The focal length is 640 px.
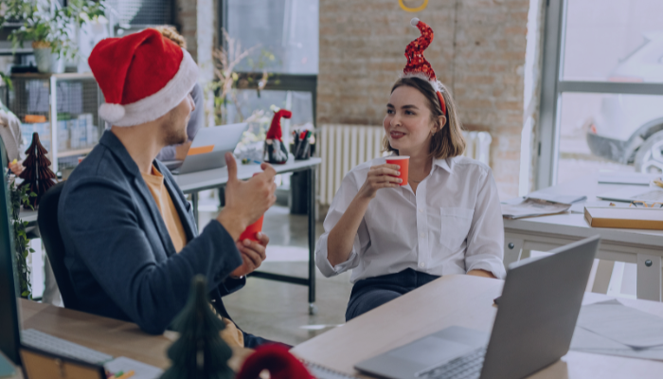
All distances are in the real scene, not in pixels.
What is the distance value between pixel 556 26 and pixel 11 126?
3.53 m

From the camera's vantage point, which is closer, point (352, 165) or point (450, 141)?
point (450, 141)

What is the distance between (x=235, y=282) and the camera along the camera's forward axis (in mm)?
1579

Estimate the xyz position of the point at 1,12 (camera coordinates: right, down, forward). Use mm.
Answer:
(-2198, -1176, 4266)

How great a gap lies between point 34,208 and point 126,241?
1.37 meters

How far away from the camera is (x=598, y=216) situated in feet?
7.38

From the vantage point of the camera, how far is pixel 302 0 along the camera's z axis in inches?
214

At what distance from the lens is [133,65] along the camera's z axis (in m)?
1.29

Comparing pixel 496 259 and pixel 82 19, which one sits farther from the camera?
pixel 82 19

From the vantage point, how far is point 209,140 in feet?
9.68

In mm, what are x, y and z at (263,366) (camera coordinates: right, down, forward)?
(-77, 200, 727)

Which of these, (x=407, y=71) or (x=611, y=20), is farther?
(x=611, y=20)

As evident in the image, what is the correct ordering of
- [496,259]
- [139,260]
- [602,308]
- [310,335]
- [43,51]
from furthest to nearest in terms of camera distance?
[43,51] > [310,335] > [496,259] > [602,308] > [139,260]

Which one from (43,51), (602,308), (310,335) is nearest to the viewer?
(602,308)

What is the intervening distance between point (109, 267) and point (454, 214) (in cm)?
113

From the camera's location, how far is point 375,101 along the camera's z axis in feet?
16.3

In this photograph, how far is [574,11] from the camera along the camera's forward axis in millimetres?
4438

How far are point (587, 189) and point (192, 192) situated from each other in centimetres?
178

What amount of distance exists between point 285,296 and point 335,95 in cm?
204

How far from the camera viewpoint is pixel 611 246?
7.38 feet

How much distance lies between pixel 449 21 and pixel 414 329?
12.1 feet

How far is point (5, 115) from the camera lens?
3207 millimetres

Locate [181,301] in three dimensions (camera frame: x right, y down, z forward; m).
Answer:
(-0.27, 0.20, 1.17)
